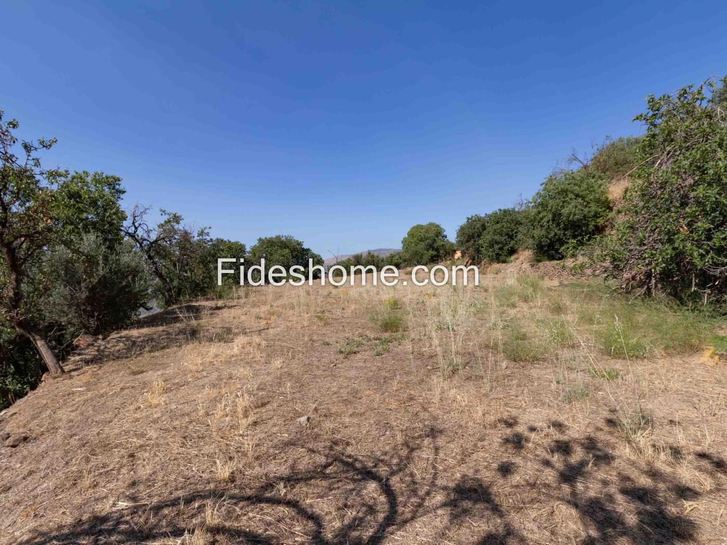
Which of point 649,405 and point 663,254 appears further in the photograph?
point 663,254

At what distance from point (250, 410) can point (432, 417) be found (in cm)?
162

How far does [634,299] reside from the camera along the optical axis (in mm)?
5438

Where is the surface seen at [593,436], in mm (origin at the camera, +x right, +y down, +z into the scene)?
(1719, 1230, 2299)

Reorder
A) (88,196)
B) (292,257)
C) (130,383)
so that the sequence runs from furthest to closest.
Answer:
(292,257), (88,196), (130,383)

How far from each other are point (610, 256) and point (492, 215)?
9.78 metres

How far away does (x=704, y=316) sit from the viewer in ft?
14.4

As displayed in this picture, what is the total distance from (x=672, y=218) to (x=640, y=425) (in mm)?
4042

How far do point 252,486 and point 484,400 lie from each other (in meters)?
2.09

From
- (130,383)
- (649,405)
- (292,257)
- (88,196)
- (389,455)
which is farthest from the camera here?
(292,257)

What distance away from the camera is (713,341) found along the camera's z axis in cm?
366

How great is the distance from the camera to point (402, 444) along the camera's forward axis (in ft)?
7.55

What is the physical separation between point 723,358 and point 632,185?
11.6 ft

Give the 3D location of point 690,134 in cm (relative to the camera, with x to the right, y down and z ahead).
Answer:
(530, -225, 498)

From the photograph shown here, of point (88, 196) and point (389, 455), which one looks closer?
point (389, 455)

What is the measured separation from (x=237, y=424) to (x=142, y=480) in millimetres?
686

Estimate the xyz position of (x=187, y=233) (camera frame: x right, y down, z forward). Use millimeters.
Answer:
(-5886, -1296, 10289)

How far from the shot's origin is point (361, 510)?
1.73 metres

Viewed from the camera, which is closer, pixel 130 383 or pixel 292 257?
pixel 130 383

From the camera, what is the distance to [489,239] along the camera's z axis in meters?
14.1

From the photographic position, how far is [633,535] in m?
1.50

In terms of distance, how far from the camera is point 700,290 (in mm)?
4586

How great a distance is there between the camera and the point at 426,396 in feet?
9.96
